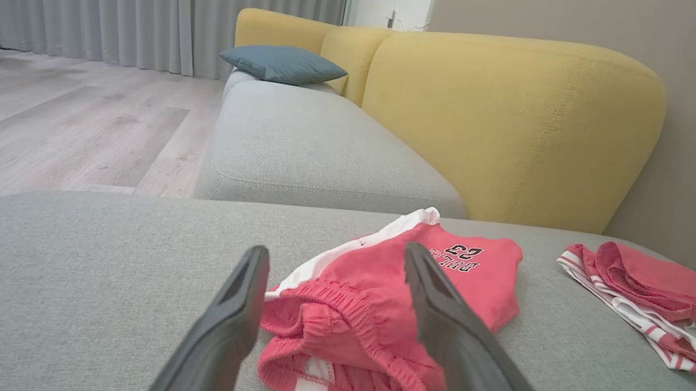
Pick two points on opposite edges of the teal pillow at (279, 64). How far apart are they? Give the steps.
Actual size ≈ 57.4 cm
Edge pixels: (228, 62), (341, 68)
Size in pixels = sqrt((341 - 228)^2 + (68 - 62)^2) = 113 px
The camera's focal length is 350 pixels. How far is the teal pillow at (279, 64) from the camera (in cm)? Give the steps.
Depth = focal length * actual size / size in pixels = 350 * 57.4 / 113 = 177.8 cm
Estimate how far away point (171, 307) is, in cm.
26.5
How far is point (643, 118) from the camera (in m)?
0.645
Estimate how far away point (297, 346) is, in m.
0.201
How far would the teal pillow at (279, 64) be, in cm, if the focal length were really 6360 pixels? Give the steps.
Depth = focal length * actual size / size in pixels = 6360 * 57.4 / 113 = 3230.7 cm
